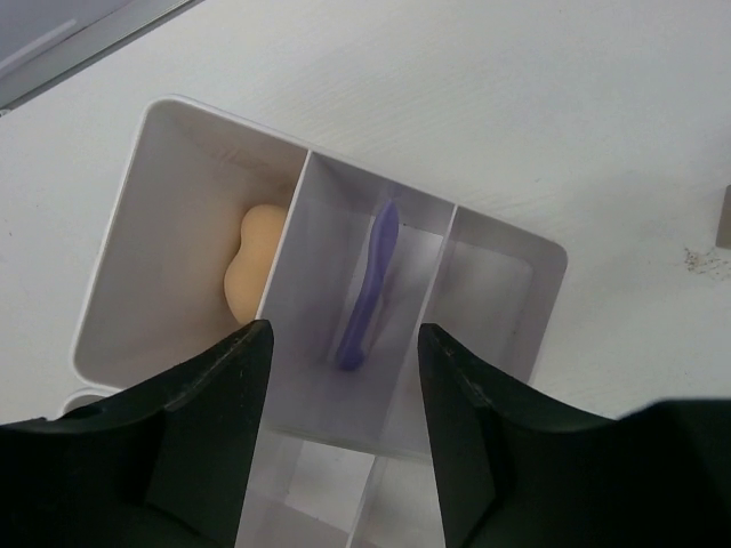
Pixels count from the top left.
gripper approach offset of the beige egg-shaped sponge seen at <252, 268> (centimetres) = 4.7
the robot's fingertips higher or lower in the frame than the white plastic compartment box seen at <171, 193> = lower
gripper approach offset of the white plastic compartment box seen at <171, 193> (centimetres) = 4.2
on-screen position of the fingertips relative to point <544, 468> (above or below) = above
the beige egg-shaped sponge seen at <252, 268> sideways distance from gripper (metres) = left by 0.042
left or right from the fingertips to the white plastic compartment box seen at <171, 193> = left
